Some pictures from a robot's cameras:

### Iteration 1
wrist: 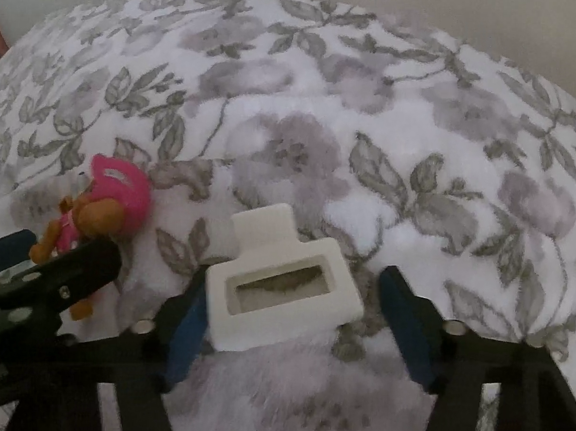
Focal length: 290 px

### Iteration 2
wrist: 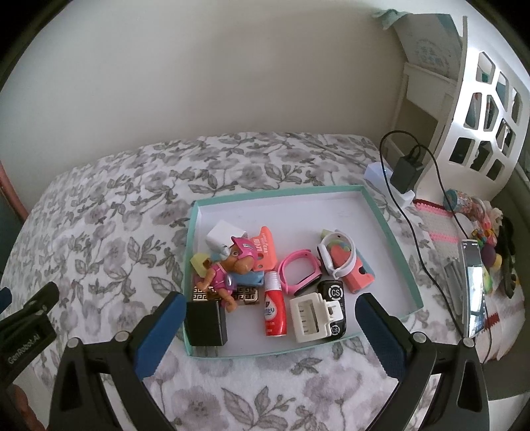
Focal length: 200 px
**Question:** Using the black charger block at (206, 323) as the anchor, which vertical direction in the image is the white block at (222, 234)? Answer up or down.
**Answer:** up

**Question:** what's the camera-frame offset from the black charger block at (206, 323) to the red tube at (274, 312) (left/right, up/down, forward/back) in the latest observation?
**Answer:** right 7.2 centimetres, then up 1.0 centimetres, then forward 1.6 centimetres

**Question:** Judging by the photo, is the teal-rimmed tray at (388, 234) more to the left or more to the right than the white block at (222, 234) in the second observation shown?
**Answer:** right

